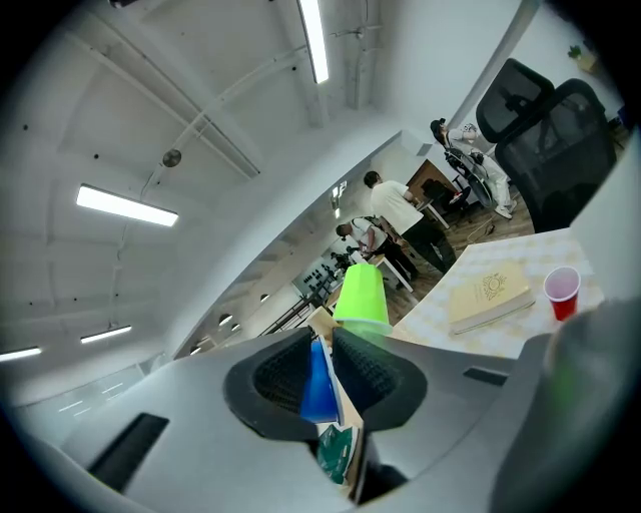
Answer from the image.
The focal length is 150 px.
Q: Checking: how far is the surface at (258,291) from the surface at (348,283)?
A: 5.43 m
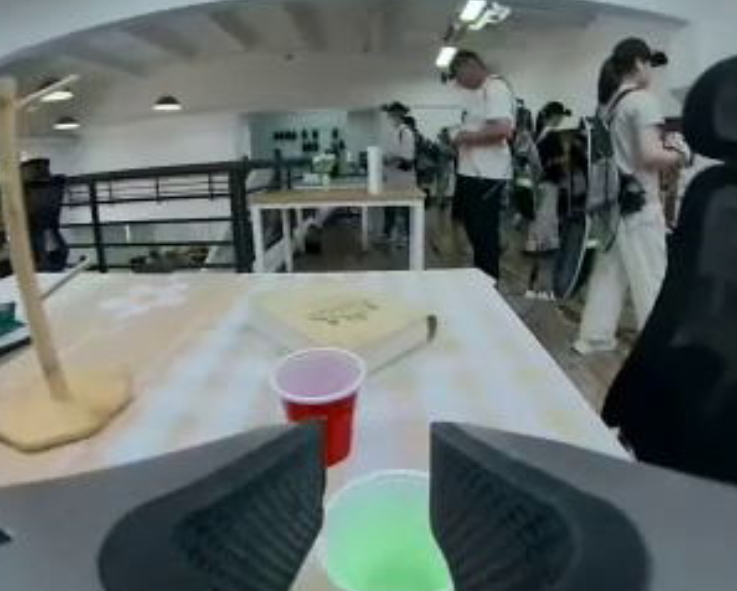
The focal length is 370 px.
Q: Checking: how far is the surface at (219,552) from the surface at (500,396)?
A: 0.34 m
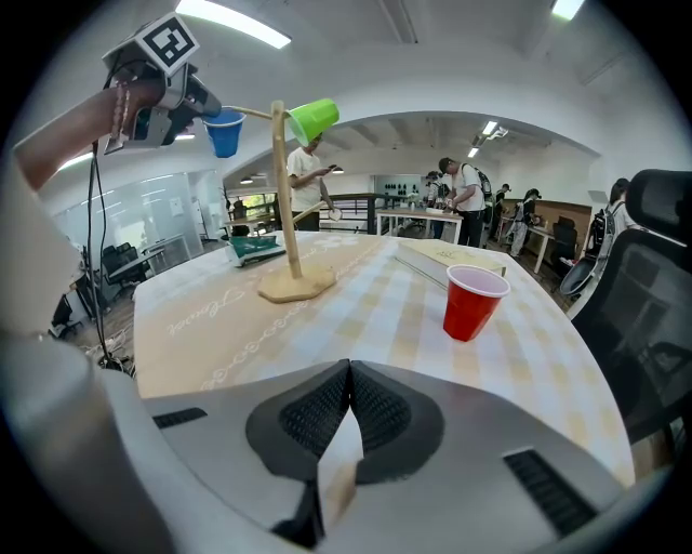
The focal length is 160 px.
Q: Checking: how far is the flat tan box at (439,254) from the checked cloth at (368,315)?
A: 0.21 m
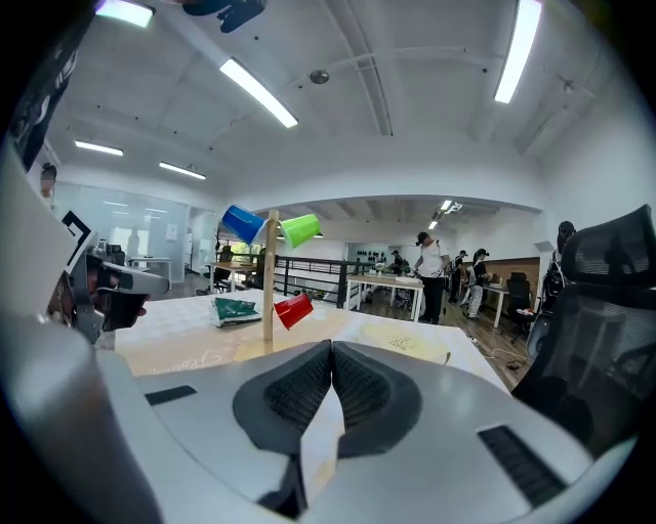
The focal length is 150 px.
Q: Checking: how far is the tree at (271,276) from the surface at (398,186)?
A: 2.85 m
